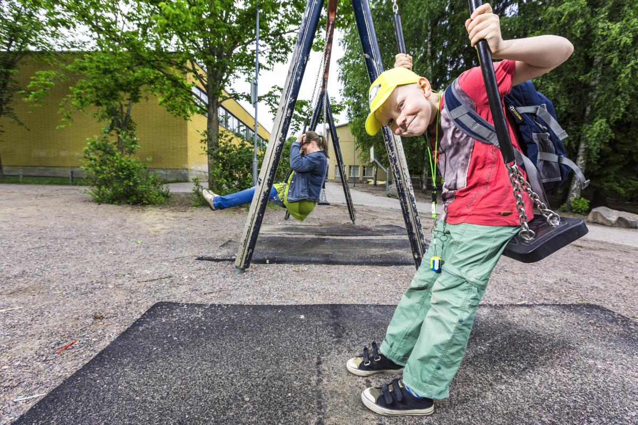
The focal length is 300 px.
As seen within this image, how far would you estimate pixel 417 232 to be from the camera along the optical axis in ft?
9.28

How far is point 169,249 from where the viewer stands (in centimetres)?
390

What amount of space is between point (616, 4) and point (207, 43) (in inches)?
470

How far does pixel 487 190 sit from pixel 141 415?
1745mm

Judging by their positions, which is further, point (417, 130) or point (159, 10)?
point (159, 10)

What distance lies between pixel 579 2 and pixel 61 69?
72.0ft

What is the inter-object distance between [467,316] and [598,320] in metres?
1.85

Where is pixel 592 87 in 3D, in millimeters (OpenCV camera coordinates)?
(8920, -4083, 9656)

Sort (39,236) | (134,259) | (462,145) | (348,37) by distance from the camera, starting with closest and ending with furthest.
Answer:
(462,145) → (134,259) → (39,236) → (348,37)

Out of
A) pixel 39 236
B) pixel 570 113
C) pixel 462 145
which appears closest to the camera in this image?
pixel 462 145

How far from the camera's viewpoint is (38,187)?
448 inches

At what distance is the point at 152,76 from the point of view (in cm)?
838

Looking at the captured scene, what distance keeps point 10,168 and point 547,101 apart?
24.8m

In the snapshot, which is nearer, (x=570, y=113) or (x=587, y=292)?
(x=587, y=292)

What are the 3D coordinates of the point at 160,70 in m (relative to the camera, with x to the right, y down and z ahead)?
(-4.38, -3.94, 8.20)

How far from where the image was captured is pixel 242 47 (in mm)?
8422

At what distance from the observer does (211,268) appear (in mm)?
3172

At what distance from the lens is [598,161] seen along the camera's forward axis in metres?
11.3

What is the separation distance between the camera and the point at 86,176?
24.0 ft

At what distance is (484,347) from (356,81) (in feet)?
49.5

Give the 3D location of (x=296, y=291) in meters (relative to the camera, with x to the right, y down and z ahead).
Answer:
(-0.20, 0.70, 2.62)

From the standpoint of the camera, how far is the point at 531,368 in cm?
163
